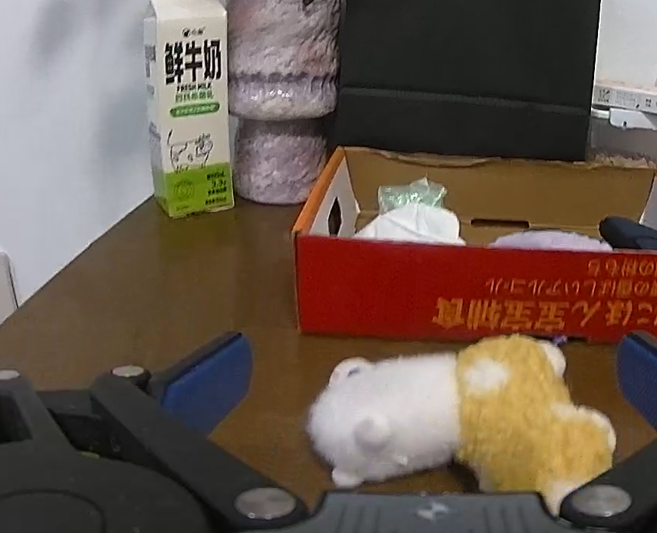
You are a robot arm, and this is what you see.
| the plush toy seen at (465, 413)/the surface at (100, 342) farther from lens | the surface at (100, 342) |
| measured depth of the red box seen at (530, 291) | 0.339 m |
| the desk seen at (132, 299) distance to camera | 0.419 m |
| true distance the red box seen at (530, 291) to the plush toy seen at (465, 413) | 0.131 m |
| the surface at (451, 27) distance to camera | 0.512 m |
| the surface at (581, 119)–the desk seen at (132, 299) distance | 0.447 m |
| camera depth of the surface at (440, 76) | 0.533 m |
